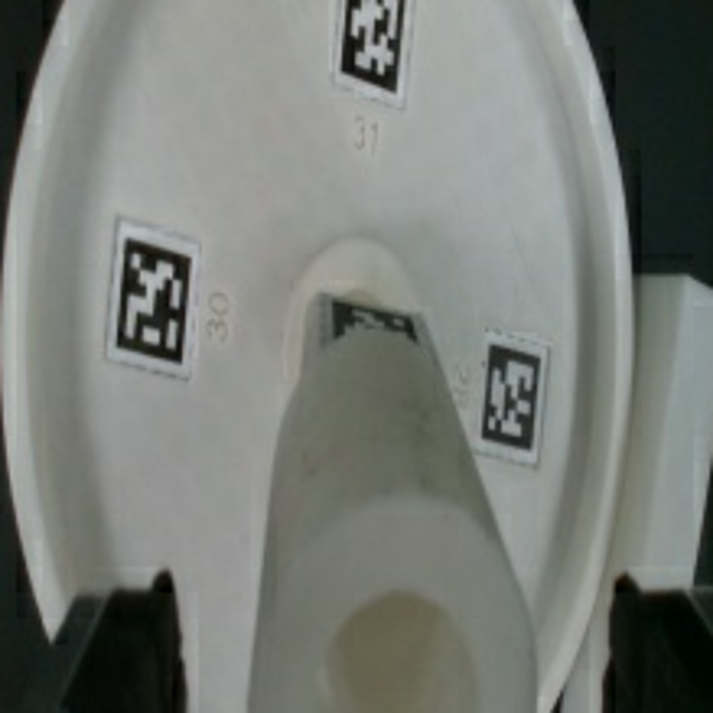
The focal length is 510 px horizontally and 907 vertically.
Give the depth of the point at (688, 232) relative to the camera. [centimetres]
20.3 cm
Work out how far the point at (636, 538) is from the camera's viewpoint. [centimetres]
17.8 cm
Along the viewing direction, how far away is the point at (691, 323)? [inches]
6.9 in
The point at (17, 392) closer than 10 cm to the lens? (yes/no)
no
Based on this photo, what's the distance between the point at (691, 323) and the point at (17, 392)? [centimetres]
21.4 cm
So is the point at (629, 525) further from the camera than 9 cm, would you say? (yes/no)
yes
